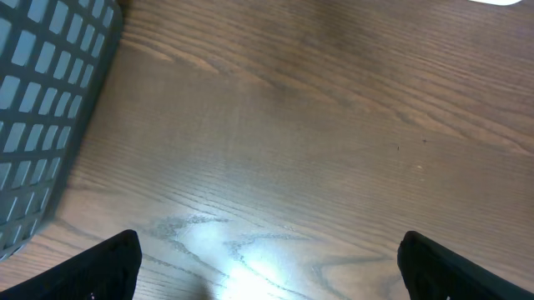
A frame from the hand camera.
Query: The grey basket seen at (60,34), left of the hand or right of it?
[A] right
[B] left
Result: B
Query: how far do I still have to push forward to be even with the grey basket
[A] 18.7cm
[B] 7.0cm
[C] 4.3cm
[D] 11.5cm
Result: A
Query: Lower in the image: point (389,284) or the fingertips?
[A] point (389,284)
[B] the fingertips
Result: A
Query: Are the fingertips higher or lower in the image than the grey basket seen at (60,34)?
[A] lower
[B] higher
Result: A
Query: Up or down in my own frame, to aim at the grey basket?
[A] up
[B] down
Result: A
